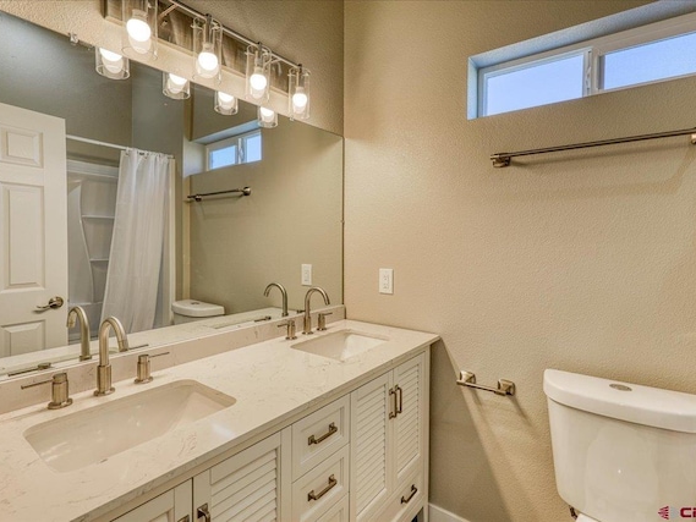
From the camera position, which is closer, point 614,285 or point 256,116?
point 614,285

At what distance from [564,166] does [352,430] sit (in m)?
1.21

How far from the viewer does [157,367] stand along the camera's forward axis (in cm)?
128

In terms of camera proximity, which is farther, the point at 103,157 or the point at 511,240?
the point at 511,240

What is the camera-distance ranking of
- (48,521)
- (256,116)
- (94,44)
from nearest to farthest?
(48,521) → (94,44) → (256,116)

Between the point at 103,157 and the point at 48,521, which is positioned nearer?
the point at 48,521

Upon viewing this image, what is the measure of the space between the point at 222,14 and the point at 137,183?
73 cm

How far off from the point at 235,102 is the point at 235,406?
1.18 meters

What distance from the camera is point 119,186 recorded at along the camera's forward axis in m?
1.28

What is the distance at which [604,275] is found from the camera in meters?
1.38

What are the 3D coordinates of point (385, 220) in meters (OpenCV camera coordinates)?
(0.19, -0.20, 1.89)

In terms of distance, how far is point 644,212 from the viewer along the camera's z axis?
51.6 inches

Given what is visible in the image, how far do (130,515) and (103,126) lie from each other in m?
1.11

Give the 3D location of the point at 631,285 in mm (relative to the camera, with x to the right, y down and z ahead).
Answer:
(978, 85, 1338)

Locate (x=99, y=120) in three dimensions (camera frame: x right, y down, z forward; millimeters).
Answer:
(-791, -447, 1218)

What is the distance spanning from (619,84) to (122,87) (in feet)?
5.70

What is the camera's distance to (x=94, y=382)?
3.71 ft

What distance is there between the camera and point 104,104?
1224mm

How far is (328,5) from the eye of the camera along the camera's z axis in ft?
6.32

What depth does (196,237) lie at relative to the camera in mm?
1503

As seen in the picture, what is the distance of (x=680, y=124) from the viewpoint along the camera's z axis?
124 cm

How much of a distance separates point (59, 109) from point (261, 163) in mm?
796

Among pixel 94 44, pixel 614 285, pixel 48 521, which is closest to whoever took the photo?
pixel 48 521
